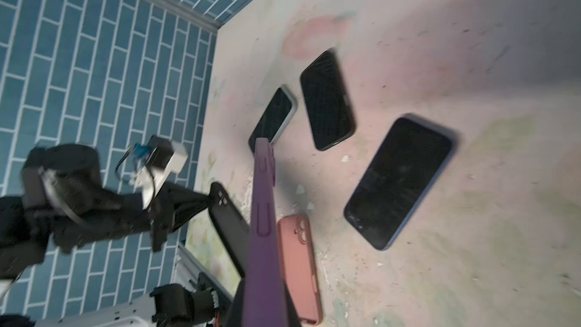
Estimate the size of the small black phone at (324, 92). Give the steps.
Real span ≈ 14.9 cm
Endpoints: (316, 59), (337, 143)
Span in pixels = sqrt((337 - 316)^2 + (143 - 59)^2) = 87 px
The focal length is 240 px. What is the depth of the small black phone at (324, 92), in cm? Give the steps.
Distance = focal length * real span / span in pixels = 240 * 14.9 / 87 = 41.1 cm
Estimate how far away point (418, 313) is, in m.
0.262
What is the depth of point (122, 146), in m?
0.732
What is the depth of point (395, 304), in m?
0.282
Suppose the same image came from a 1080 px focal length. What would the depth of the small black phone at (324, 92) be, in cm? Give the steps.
Distance = focal length * real span / span in pixels = 1080 * 14.9 / 87 = 185.0 cm
